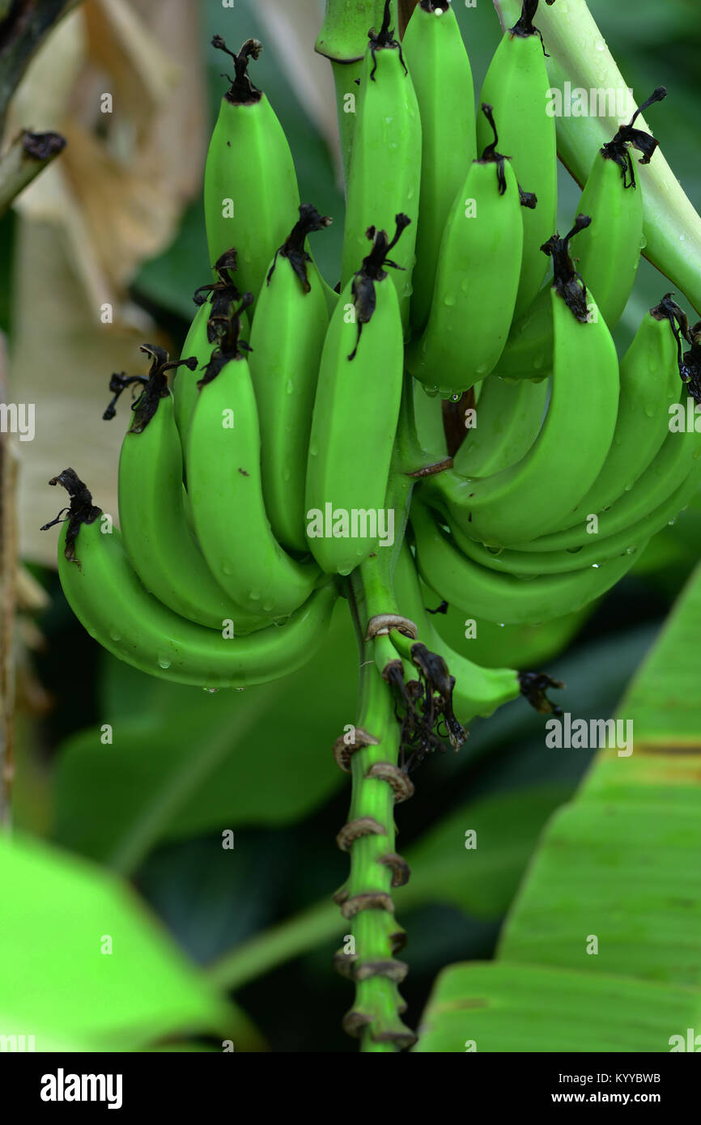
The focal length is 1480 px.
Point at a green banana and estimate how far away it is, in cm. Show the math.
Pixel: (355, 413)
Edges: (335, 571), (400, 214)
Apparent size = √((400 − 335)² + (571 − 214)²) = 363 px
True size ≈ 14.0 cm
Distance from the camera = focal length × true size / apparent size = 1480 × 14.0 / 363 = 57.1 cm
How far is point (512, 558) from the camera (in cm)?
65.6
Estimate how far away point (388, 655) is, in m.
0.563
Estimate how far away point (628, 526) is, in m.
0.659
